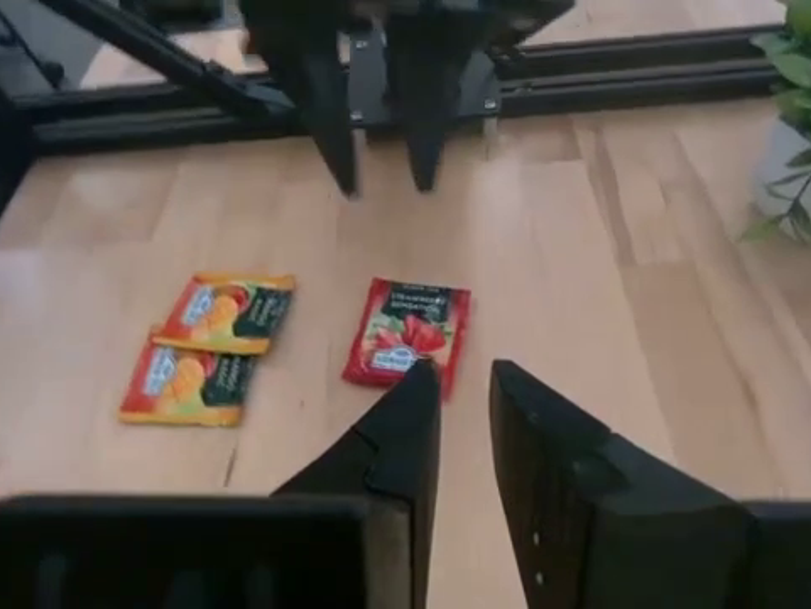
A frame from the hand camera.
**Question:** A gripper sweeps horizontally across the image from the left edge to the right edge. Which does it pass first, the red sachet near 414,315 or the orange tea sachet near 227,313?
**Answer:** the orange tea sachet

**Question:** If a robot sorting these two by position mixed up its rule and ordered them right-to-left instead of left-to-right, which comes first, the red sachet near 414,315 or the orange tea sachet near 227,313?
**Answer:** the red sachet

